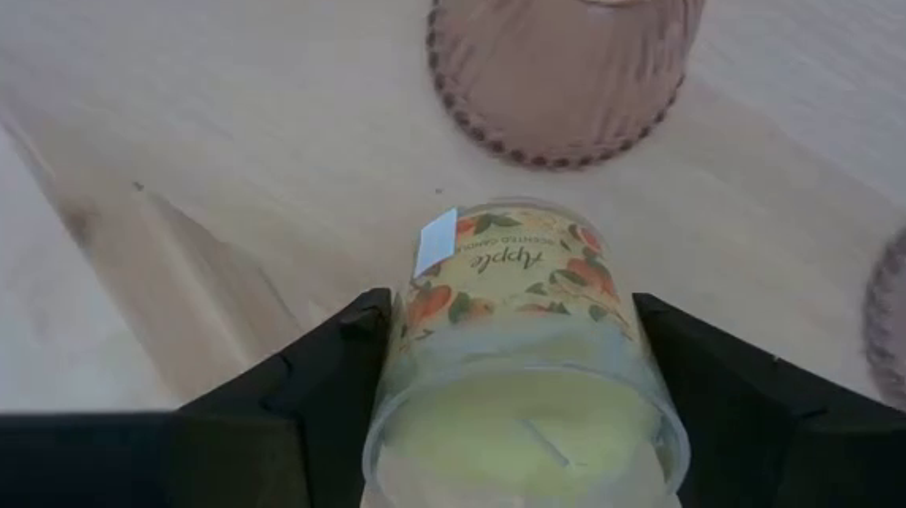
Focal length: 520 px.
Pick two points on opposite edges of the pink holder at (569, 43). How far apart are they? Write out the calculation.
Actual span ≈ 6.7 cm
Edges: (428, 53), (688, 53)
Apparent span = 688 - 428 = 260 px
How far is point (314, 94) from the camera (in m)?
0.14
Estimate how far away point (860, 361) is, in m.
0.14
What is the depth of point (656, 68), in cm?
12.6
